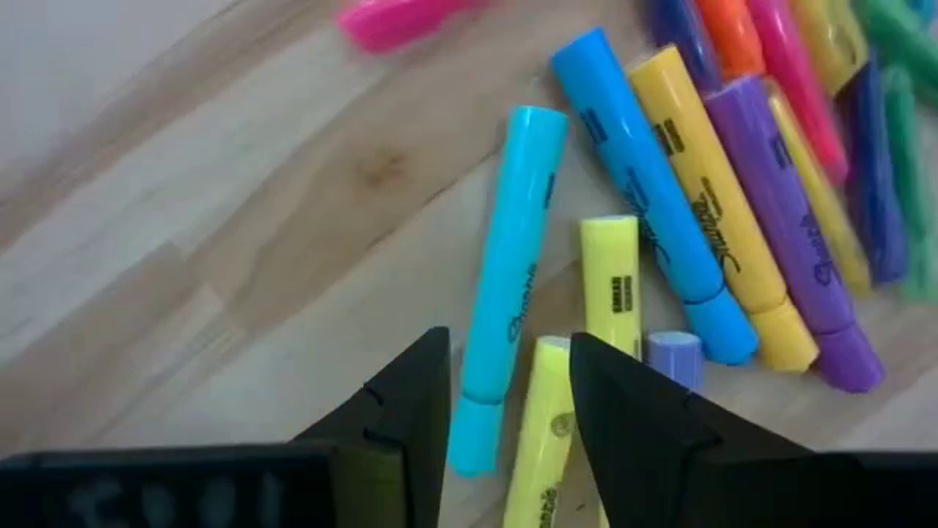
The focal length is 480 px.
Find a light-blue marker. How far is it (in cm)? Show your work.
Location: (532, 154)
Endpoints: (468, 475), (541, 108)
Span in pixels = √((541 - 468)² + (475 - 108)²) = 374 px
Actual span ≈ 11.8 cm
Depth = focal length · actual span / span in pixels = 480 · 11.8 / 374 = 15.1 cm
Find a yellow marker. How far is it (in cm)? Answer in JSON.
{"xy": [663, 85], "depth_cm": 14.5}
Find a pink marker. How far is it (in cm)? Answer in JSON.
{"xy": [783, 49], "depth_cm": 15.3}
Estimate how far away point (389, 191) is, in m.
0.15
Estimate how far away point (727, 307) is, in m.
0.16
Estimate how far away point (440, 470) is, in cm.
9.2
